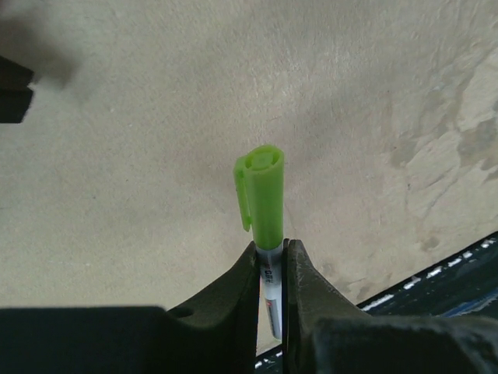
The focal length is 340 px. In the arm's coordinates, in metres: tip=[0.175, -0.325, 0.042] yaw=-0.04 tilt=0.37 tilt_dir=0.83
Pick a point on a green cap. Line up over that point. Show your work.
Green cap: pixel (258, 167)
Where the gripper would land: (267, 208)
Gap right in the image ≈ -0.011 m
Gap up in the image ≈ 0.055 m
Image right, in the arm's axes = (cos(yaw), sin(yaw)) = (cos(-0.04), sin(-0.04)) = (0.999, -0.040)
Image up, in the arm's axes = (-sin(yaw), cos(yaw)) = (0.040, 0.999)
Move = gap right · image right + gap up · image up = -0.011 · (0.999, -0.040) + 0.055 · (0.040, 0.999) = (-0.009, 0.055) m
Goal = tip + move = (0.175, -0.325) + (-0.009, 0.055) = (0.166, -0.270) m
Distance to move = √((-0.009)² + 0.055²) = 0.056 m
Already lined up (within 0.02 m)? 0.056 ≥ 0.02, so no
